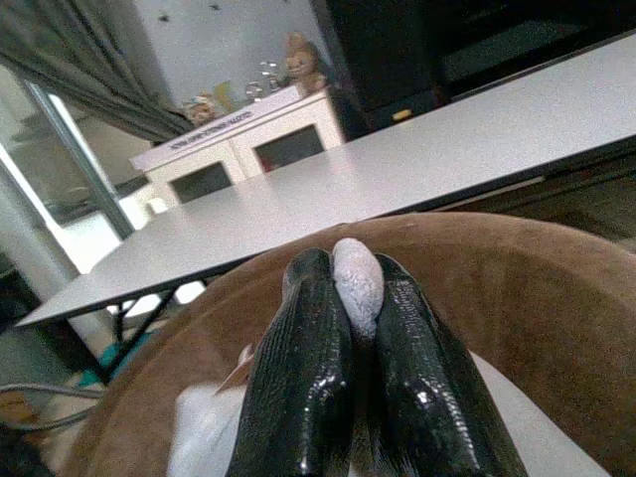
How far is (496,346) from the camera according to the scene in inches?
19.37

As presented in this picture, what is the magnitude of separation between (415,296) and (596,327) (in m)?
0.434

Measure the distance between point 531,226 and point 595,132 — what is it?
244 mm

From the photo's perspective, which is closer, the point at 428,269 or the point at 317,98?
the point at 428,269

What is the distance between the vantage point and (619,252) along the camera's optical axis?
17.36 inches

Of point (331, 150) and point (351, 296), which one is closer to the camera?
point (351, 296)

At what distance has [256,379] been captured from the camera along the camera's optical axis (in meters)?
0.061

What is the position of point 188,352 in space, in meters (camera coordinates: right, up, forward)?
(-0.202, -0.184, 0.622)

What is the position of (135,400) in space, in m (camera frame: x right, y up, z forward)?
(-0.266, -0.244, 0.584)

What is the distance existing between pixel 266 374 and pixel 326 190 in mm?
864

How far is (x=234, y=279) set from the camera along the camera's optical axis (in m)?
0.679

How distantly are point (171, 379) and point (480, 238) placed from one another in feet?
1.600

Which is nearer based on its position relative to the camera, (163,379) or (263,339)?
(263,339)

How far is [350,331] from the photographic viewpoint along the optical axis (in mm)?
66

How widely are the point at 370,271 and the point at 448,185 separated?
0.644 m

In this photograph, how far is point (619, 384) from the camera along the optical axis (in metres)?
0.380

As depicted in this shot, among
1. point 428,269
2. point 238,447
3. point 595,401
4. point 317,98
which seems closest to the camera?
point 238,447

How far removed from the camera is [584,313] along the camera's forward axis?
1.366ft

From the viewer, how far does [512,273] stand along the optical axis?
0.485 metres

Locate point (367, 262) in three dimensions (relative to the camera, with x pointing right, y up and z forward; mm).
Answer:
(9, -5, 75)

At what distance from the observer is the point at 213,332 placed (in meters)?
0.632

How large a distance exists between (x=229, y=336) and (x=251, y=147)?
83.4cm

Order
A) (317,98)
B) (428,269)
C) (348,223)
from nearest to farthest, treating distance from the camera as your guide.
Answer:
(428,269), (348,223), (317,98)
